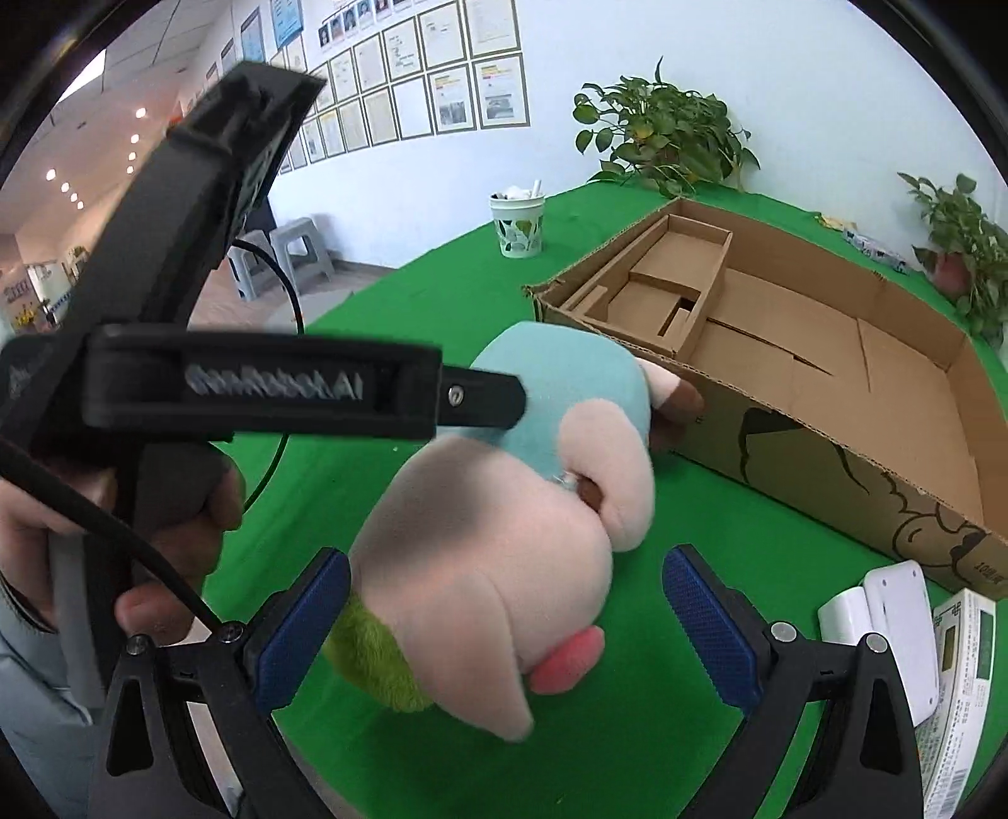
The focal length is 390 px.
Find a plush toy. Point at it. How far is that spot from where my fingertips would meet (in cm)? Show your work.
Where the fingertips would meet: at (508, 544), depth ≈ 12.9 cm
Plush toy: at (481, 564), depth ≈ 11.3 cm
Ahead = object depth - fingertip depth = 11.3 - 12.9 = -1.6 cm
Right of the fingertips ≈ -0.8 cm
Down from the fingertips ≈ 0.2 cm
Total distance = √(ahead² + right² + down²) = √((-1.6)² + (-0.8)² + 0.2²) = 1.8 cm
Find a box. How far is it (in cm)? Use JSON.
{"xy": [796, 390], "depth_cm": 25.2}
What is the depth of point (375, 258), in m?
2.121
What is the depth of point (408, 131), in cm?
134.6
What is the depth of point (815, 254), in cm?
30.8
